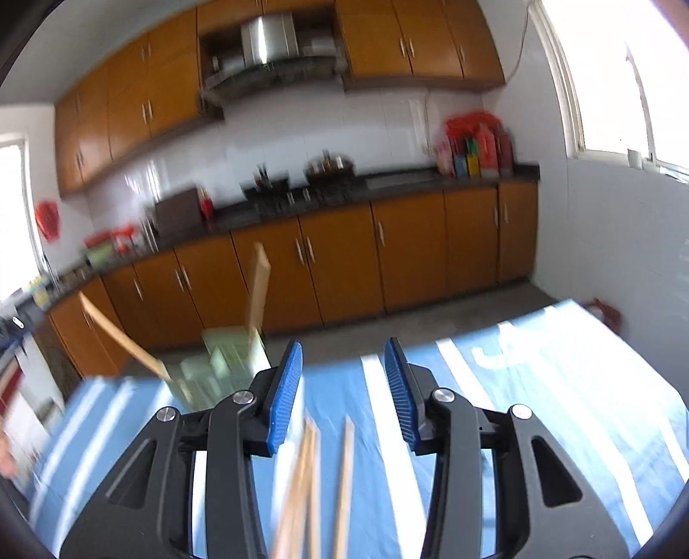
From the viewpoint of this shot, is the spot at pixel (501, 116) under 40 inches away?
No
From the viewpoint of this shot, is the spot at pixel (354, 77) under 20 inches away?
No
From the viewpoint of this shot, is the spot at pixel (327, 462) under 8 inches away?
No
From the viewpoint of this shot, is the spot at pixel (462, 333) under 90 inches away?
Yes
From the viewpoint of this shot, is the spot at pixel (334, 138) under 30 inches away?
No
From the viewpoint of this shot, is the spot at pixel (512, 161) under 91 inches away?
Yes
